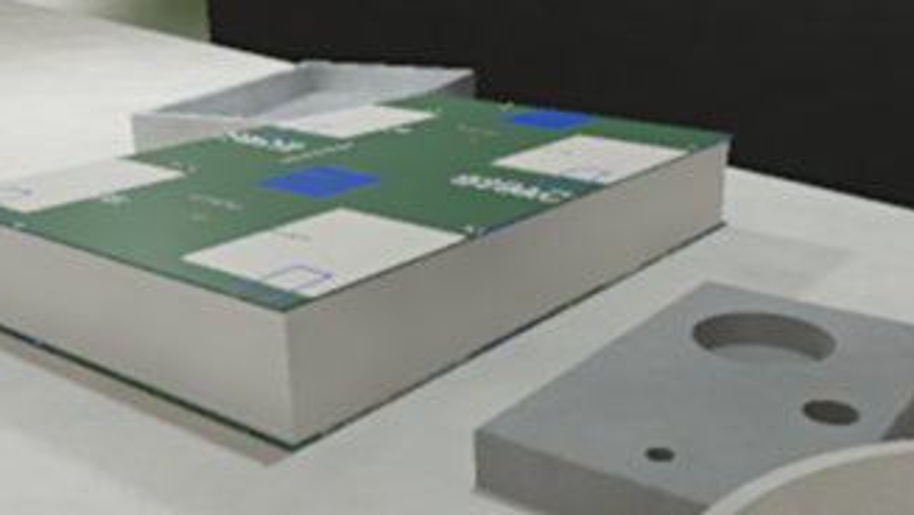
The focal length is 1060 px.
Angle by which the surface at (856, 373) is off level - 0°
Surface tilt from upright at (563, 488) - 0°
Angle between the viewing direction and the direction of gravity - 72°
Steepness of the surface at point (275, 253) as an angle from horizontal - 0°
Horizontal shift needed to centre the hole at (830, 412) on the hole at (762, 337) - 1.7 inches
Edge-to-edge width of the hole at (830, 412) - 0.5 inches
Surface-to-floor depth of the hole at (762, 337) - 0.4 inches
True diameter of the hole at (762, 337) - 1.4 inches
